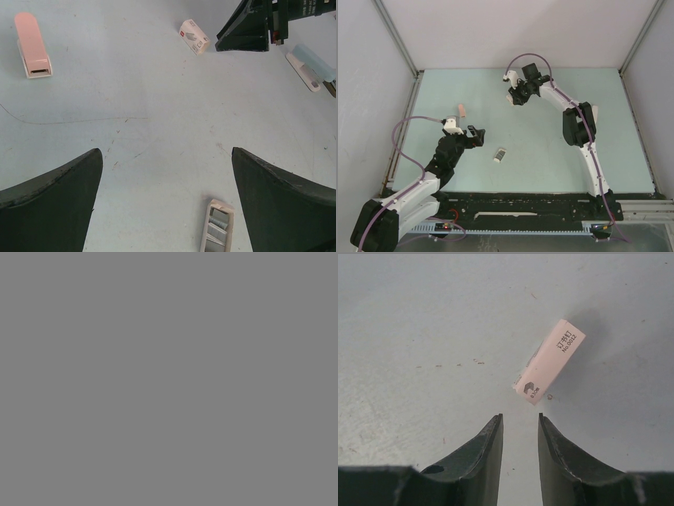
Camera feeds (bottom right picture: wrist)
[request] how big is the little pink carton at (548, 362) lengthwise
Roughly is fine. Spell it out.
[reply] fifty-two millimetres
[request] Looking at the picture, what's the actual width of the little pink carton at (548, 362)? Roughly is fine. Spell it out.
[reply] nineteen millimetres
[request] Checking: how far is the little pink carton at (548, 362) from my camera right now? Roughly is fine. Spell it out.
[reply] one hundred fifty-three millimetres
